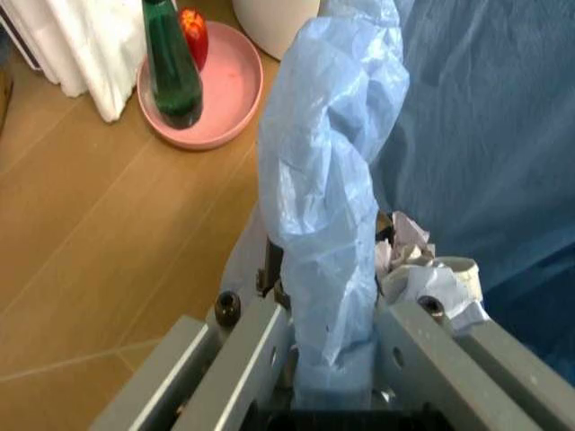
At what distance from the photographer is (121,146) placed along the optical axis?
0.480 metres

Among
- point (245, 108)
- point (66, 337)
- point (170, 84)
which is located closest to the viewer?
point (66, 337)

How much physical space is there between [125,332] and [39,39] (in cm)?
35.2

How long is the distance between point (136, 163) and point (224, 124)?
5.95 inches

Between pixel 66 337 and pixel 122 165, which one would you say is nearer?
pixel 66 337

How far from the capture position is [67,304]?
395 mm

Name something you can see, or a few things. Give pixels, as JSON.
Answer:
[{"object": "blue bag", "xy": [327, 206]}]

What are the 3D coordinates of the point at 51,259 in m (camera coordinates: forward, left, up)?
(0.412, 0.332, -0.047)

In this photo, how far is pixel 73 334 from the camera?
383 millimetres

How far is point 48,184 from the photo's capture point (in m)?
0.448

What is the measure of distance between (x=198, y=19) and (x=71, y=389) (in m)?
0.444

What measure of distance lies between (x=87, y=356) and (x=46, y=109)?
331 millimetres

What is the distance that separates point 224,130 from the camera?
50.0 centimetres

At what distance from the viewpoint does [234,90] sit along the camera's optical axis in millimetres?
530

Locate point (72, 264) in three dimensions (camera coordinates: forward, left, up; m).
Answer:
(0.412, 0.303, -0.052)

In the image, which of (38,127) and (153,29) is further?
(38,127)

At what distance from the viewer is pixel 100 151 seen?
0.474 metres

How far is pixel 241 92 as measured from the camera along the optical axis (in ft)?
1.730
